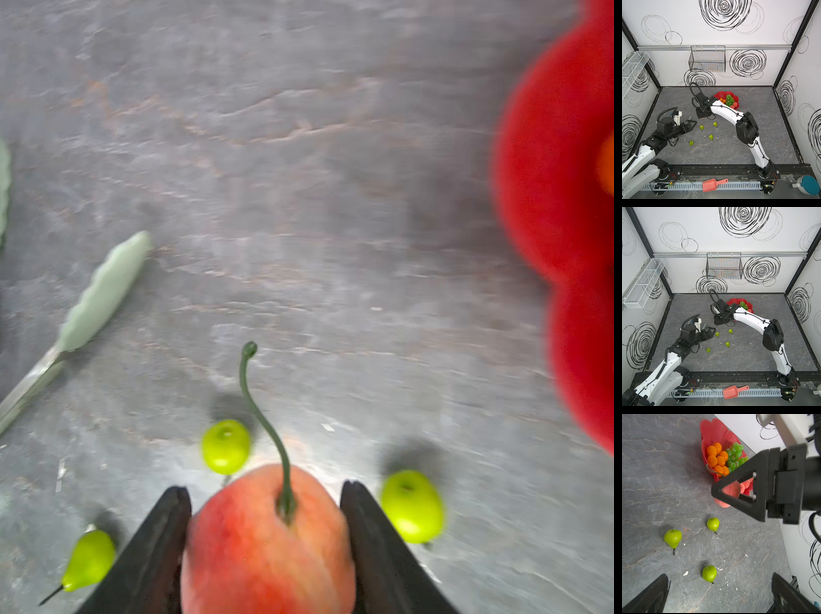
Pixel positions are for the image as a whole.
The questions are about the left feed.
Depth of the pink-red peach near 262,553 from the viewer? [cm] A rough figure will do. It's about 7 cm away.
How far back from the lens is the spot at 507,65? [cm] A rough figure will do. Depth: 18 cm.
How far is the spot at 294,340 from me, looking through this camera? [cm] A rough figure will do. Around 21 cm.
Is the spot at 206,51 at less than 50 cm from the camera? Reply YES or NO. YES
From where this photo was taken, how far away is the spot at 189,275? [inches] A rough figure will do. Looks like 9 in.
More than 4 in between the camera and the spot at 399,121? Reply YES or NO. YES
